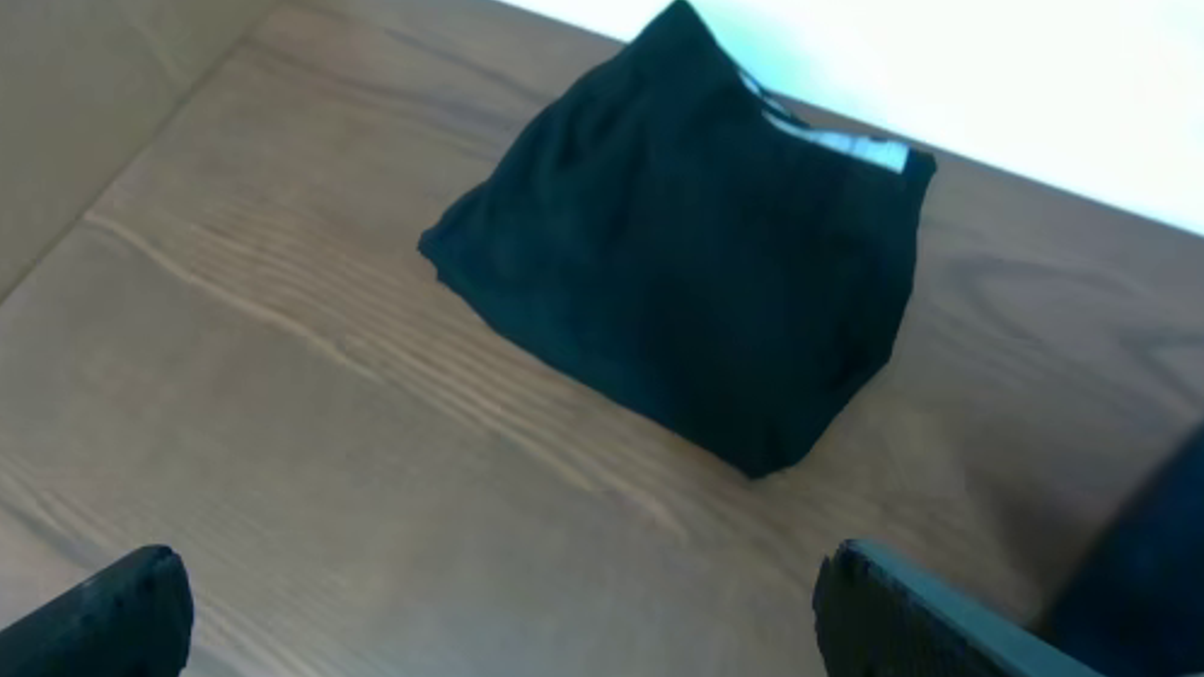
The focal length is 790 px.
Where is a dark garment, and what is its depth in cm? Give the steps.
Pixel: (675, 245)
Edge pixels: (527, 126), (888, 355)
Span in the image = sqrt((888 - 527)**2 + (355 - 126)**2) = 428 px
Actual span ~ 28.3 cm
Depth = focal length * actual span / span in the image = 790 * 28.3 / 428 = 52.2 cm
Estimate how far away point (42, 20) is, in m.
0.525
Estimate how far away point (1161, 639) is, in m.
0.422
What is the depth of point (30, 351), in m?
0.565
